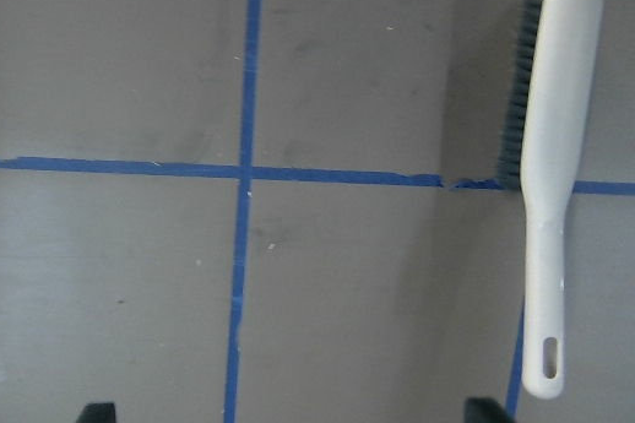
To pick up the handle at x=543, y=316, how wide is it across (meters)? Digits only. 0.024
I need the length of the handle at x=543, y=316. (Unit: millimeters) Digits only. 120
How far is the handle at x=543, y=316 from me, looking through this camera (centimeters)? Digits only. 38.5
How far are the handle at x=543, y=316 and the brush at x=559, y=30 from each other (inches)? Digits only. 7.5
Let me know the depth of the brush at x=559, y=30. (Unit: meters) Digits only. 0.373
